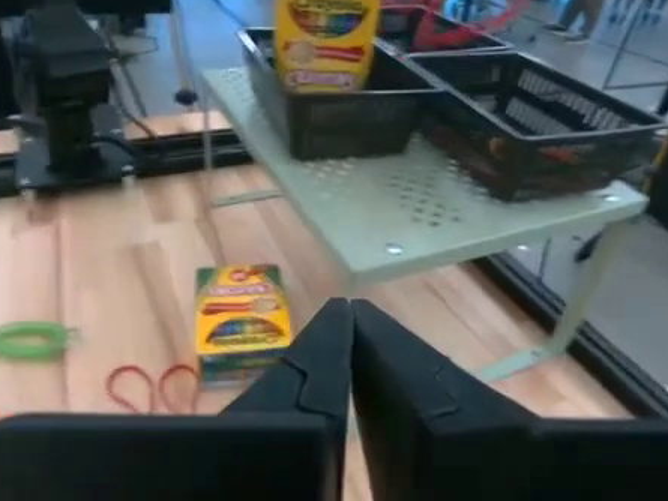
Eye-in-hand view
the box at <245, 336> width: 0.072 m
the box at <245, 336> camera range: 0.369 m
